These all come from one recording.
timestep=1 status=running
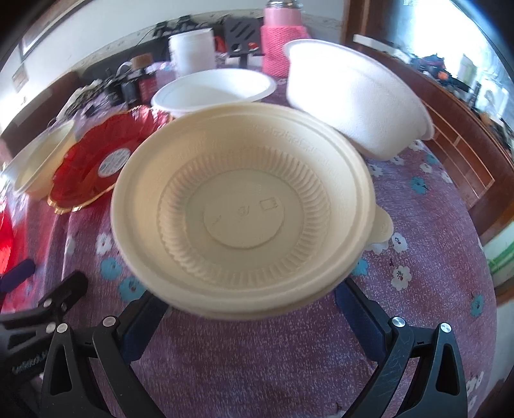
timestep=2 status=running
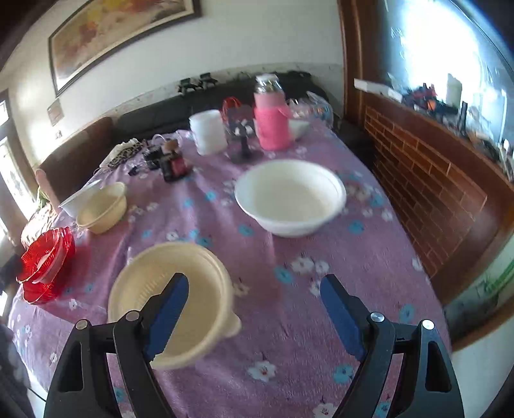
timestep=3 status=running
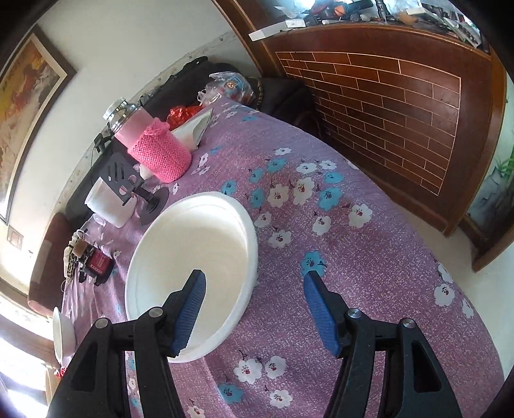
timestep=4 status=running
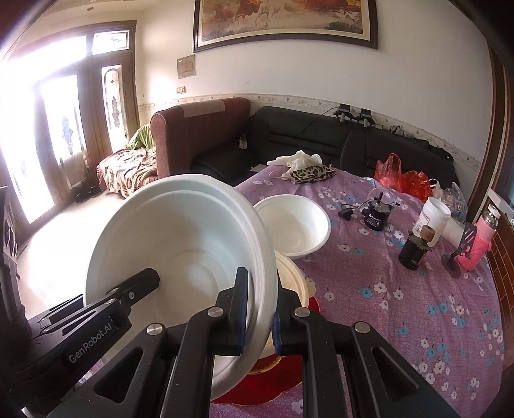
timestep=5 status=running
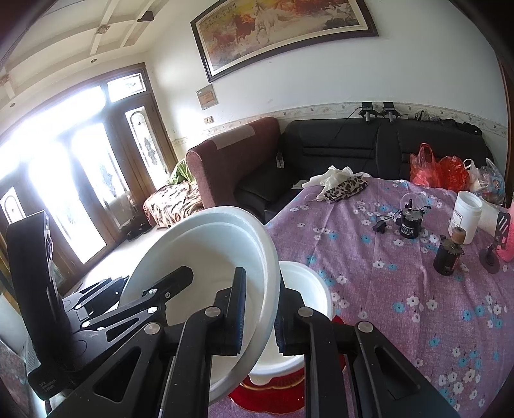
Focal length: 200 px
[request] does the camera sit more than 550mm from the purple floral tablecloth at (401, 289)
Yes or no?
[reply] no
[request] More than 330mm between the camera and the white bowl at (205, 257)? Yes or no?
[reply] no
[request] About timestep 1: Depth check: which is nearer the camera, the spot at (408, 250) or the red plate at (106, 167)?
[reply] the spot at (408, 250)
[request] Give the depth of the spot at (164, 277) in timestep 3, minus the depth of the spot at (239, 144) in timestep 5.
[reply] -1256mm
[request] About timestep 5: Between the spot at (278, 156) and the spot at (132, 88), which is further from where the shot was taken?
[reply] the spot at (132, 88)
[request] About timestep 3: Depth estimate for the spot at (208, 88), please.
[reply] 886mm
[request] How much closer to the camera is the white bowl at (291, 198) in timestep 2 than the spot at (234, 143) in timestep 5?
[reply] 1086mm
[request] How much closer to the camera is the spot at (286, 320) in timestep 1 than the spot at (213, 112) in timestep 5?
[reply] 2102mm
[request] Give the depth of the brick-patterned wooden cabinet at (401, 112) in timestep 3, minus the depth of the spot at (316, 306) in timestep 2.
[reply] 257mm
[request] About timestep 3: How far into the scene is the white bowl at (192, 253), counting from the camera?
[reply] 205mm
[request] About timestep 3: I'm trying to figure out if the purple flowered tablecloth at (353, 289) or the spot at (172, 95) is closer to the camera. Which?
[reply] the purple flowered tablecloth at (353, 289)
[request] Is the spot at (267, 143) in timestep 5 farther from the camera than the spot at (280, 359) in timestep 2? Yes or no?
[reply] yes
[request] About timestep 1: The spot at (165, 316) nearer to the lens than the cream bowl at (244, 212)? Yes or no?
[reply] yes
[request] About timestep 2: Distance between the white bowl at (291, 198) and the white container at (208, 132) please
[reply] 289mm
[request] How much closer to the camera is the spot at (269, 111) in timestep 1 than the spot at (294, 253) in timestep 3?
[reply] 33mm
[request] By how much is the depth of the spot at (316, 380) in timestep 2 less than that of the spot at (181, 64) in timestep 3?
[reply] 952mm
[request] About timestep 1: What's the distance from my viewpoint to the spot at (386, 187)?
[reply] 154mm
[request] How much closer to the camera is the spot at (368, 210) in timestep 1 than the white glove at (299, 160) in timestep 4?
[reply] 529mm
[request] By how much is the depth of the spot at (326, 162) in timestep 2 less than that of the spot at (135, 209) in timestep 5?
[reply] 2357mm
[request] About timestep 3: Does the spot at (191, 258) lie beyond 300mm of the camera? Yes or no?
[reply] no
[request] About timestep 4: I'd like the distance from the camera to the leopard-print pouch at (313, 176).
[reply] 590mm
